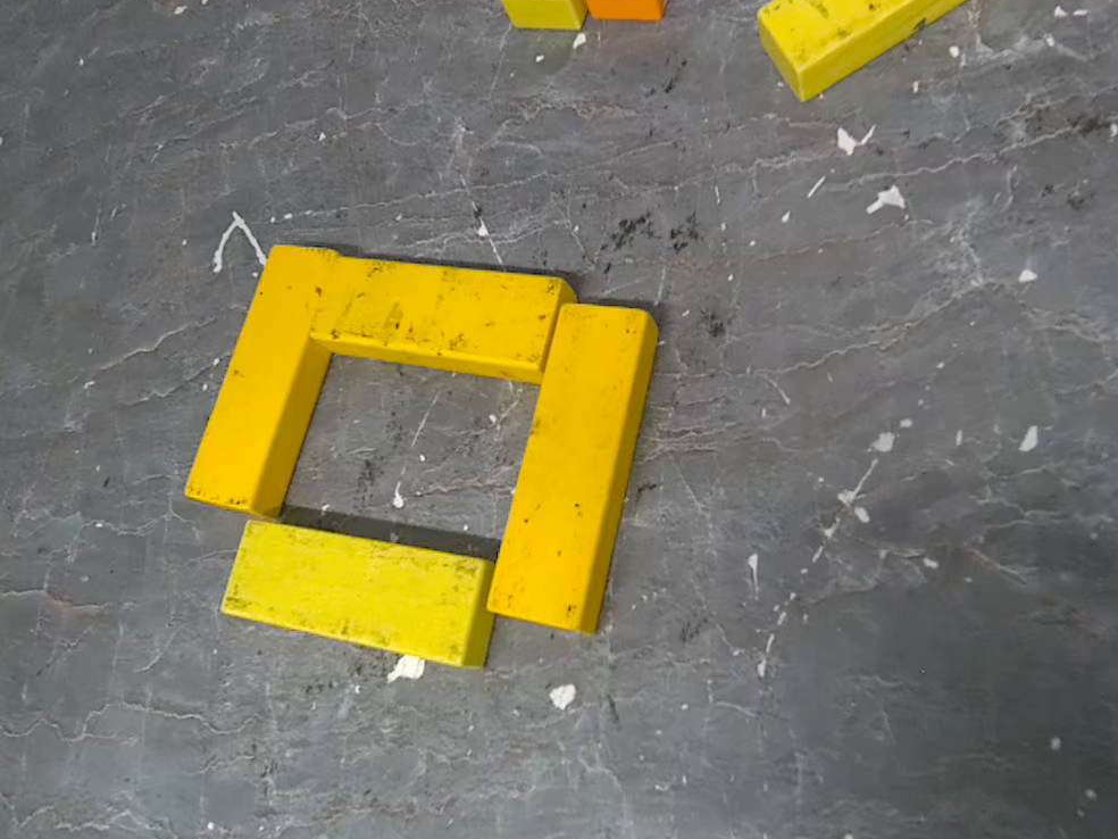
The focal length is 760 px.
Not the length, the width: how wide is the crosswise yellow block at pixel column 576, row 467, in cm? Answer: 3.3
The crosswise yellow block at pixel column 576, row 467 — real length, in cm? Answer: 8.8
What's the camera depth reading for the crosswise yellow block at pixel column 576, row 467, in cm? Answer: 21.9
